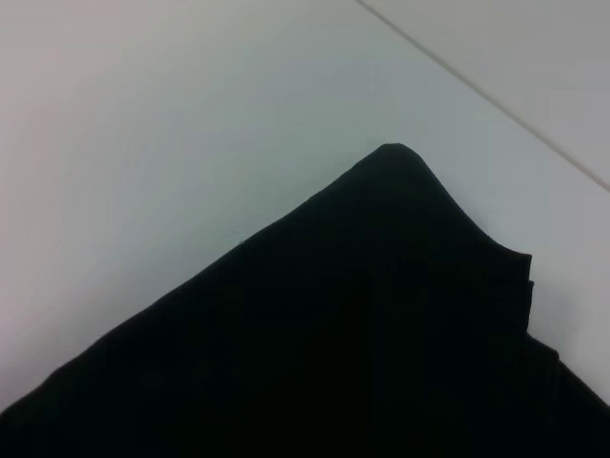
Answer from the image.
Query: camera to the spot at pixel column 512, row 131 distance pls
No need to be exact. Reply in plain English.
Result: Looking through the camera, the spot at pixel column 512, row 131 is about 13 in away.
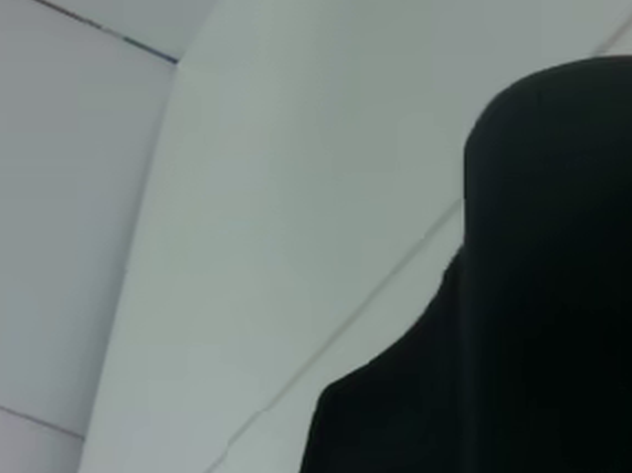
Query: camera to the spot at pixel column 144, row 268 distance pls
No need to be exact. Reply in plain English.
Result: Looking through the camera, the spot at pixel column 144, row 268 is about 41 in away.
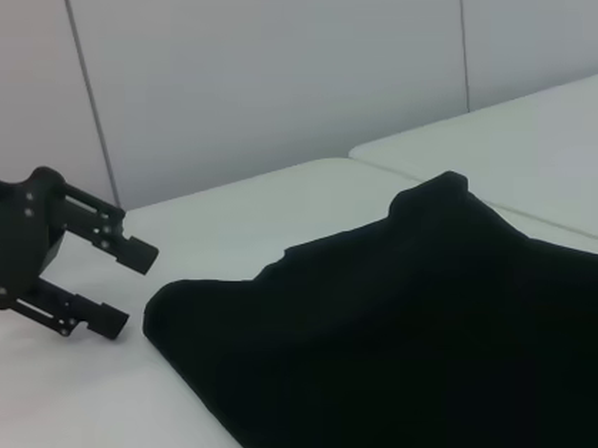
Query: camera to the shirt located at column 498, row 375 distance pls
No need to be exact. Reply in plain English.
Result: Looking through the camera, the shirt located at column 498, row 375 is about 16 in away.
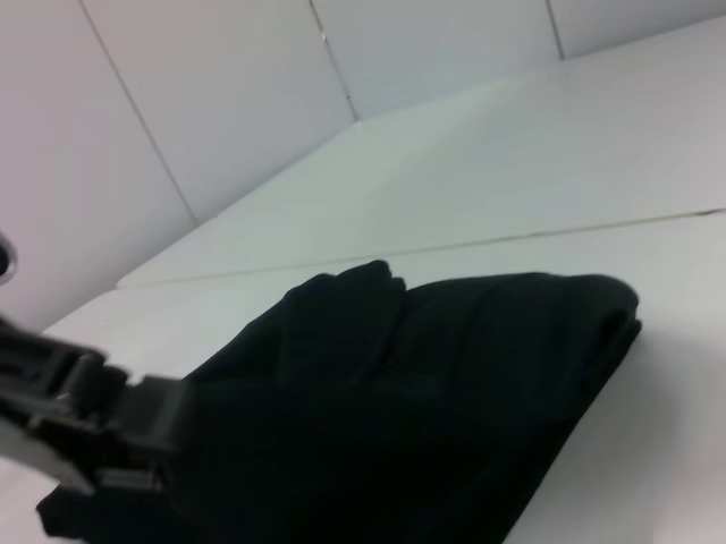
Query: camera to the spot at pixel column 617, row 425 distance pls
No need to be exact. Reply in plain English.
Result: Looking through the camera, the spot at pixel column 617, row 425 is about 11 in away.
